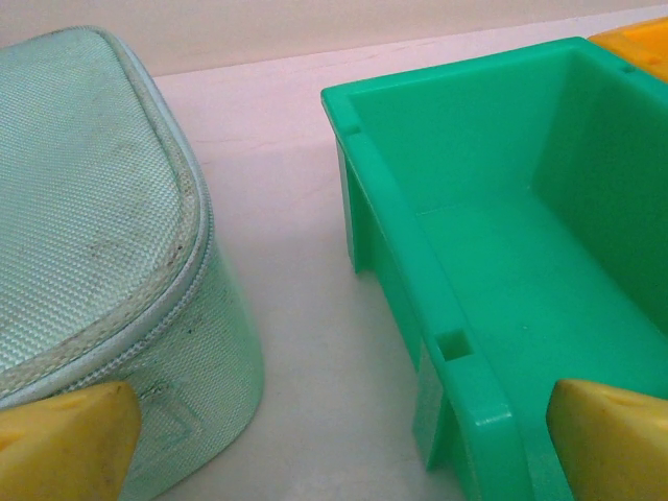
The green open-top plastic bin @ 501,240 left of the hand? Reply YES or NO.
NO.
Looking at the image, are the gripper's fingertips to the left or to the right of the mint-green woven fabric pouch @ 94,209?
Right.
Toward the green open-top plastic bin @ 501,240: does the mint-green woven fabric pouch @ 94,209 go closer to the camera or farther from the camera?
Farther.
